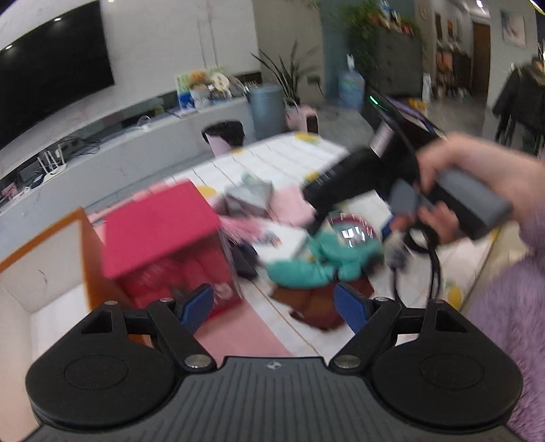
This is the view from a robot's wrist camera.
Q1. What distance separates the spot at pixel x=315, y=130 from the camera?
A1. It's roughly 1601 mm from the lens.

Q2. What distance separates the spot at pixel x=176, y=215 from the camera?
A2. It's roughly 238 mm from the lens.

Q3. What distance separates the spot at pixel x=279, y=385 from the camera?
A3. It's roughly 51 mm from the lens.

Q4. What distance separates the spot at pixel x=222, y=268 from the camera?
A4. It's roughly 252 mm from the lens.

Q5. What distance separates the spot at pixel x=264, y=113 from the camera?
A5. It's roughly 1666 mm from the lens.

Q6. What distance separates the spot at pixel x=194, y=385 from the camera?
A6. It's roughly 49 mm from the lens.

